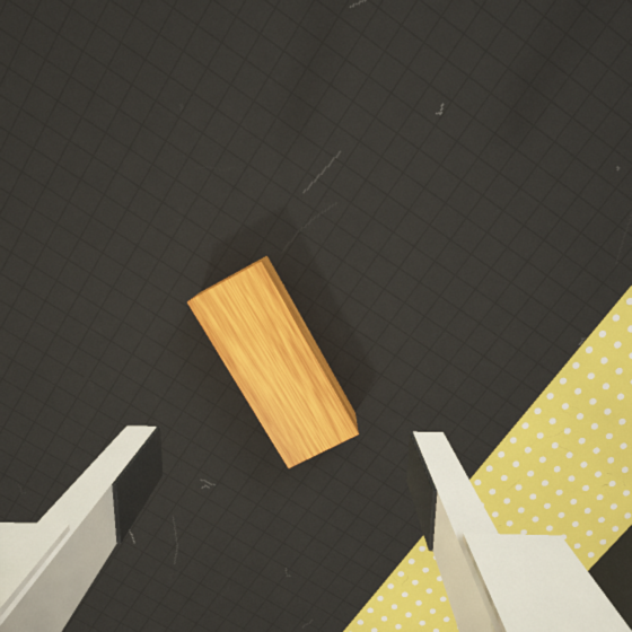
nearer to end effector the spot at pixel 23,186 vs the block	The block
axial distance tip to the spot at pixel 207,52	97 millimetres
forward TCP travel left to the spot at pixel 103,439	100 millimetres
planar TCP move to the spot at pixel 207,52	Left 39 millimetres, up 136 millimetres
